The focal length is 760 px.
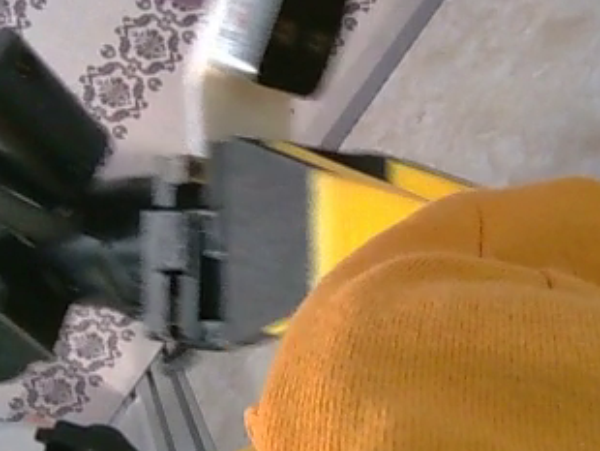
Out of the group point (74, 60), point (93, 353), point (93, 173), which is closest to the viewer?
point (93, 173)

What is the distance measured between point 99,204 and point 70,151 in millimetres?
24

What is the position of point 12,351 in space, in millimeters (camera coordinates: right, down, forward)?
(-120, 52, 329)

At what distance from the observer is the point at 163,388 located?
2.614ft

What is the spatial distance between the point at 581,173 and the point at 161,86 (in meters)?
0.46

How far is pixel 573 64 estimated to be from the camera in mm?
533

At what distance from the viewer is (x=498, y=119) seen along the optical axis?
574 mm

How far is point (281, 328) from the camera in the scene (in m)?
0.21

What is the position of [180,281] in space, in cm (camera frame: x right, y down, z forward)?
(-3.7, 1.7, 24.0)

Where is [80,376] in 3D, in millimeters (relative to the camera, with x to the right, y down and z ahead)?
(-235, 161, 839)

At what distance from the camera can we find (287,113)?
0.906ft

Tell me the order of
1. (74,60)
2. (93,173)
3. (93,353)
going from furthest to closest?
(93,353), (74,60), (93,173)

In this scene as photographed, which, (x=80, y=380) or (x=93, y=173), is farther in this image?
(x=80, y=380)

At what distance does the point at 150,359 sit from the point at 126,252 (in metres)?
0.60

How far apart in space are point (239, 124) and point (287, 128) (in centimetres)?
2.1

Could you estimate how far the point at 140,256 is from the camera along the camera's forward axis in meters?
0.28

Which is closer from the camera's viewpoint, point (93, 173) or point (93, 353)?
point (93, 173)

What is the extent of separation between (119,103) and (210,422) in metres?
0.33

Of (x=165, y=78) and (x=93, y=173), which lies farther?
(x=165, y=78)

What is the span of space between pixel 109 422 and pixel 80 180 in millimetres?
630

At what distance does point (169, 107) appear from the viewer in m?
0.79

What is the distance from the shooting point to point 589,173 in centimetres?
46.3

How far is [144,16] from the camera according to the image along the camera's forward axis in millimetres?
757
